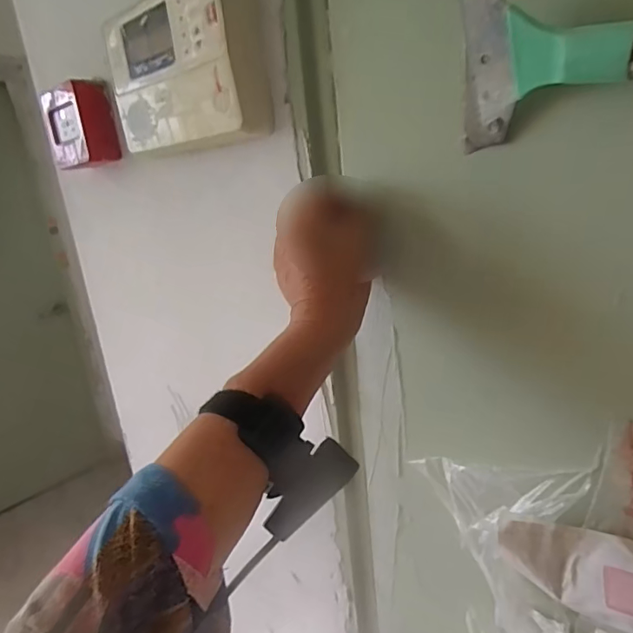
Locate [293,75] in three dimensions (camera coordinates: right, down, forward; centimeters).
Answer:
(-1.9, -18.7, 40.8)

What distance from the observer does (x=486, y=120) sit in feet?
1.041

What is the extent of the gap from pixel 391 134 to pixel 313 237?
0.368ft

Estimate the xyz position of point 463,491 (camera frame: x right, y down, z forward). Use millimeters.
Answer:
(116, 140, 400)

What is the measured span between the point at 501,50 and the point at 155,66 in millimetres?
301

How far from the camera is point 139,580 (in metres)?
0.222

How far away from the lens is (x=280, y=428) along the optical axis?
0.976 feet

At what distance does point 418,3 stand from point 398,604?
53.2 cm

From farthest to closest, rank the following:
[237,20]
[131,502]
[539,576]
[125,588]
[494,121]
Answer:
1. [237,20]
2. [539,576]
3. [494,121]
4. [131,502]
5. [125,588]

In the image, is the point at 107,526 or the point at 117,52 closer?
the point at 107,526

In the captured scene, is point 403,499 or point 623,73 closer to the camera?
point 623,73

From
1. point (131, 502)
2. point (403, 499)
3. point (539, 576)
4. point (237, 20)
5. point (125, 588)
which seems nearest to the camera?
point (125, 588)

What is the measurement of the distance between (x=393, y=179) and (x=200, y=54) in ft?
0.610

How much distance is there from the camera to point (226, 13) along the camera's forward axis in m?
0.389

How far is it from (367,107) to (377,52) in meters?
0.036

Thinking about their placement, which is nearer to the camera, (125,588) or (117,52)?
(125,588)

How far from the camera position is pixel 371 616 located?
540 millimetres

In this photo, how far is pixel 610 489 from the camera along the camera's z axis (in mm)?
330

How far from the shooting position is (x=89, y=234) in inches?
27.04

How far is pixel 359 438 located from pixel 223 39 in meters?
0.358

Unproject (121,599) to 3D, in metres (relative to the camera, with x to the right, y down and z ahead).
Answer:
(-0.088, 0.128, 0.217)

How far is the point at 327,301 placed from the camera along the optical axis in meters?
0.337

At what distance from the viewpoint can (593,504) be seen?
13.16 inches
